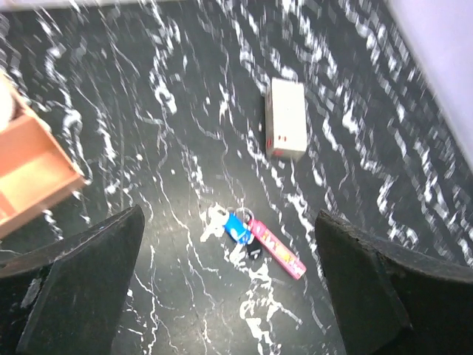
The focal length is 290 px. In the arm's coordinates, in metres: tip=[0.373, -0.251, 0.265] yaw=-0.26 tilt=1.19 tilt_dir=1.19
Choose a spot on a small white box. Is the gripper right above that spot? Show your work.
Small white box: pixel (286, 127)
Spot straight below the gripper: (173, 248)
Gap right in the picture: about 0.148 m
Gap up in the picture: about 0.176 m
Picture right, in the arm's axes = (cos(yaw), sin(yaw)) = (cos(-0.26), sin(-0.26)) = (0.966, -0.257)
Picture up, in the arm's axes = (-sin(yaw), cos(yaw)) = (0.257, 0.966)
Move = gap right * picture right + gap up * picture up = 0.148 * (0.966, -0.257) + 0.176 * (0.257, 0.966) = (0.188, 0.132) m
Goal = tip + move = (0.373, -0.251) + (0.188, 0.132) = (0.561, -0.119) m
Length of the move = sqrt(0.188^2 + 0.132^2) = 0.230 m
Lined up (within 0.02 m)? 0.230 >= 0.02, so no
